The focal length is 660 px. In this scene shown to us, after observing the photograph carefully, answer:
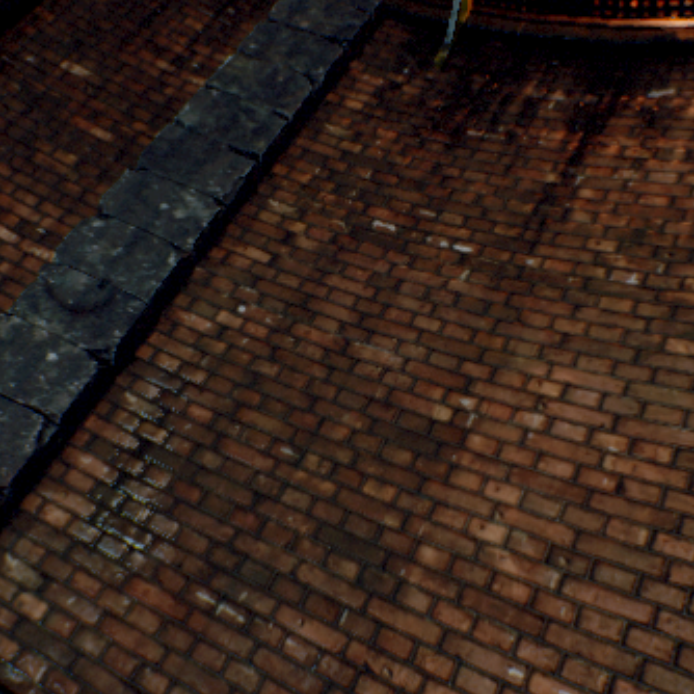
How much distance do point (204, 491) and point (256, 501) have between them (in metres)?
0.27

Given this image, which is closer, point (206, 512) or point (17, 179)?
point (206, 512)

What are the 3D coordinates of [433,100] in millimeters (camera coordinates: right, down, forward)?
(598, -1687, 4452)

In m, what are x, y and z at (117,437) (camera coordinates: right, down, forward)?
(-1.16, 0.45, 3.50)

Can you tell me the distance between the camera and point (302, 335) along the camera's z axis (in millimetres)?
3638

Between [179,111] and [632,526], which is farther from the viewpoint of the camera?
[179,111]

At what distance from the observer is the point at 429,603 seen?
2710mm

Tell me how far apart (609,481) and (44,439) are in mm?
2634

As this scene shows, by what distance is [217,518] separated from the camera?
319 centimetres

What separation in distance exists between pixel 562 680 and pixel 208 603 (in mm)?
1499

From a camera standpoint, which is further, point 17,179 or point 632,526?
point 17,179

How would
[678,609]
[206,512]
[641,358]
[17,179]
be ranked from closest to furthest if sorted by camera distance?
[678,609] < [641,358] < [206,512] < [17,179]

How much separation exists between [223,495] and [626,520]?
181 centimetres

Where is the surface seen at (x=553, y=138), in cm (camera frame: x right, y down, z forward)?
(129, -130, 401)

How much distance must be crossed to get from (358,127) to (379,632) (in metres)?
3.14

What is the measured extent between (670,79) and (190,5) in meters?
3.48

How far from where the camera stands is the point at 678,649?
2274mm

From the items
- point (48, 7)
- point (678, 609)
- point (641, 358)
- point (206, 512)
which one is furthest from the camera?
point (48, 7)

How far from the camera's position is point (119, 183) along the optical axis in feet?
13.3

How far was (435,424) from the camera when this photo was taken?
316 cm

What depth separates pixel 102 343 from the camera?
3.55m

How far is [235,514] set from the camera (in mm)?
3181

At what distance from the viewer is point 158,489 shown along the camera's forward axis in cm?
332
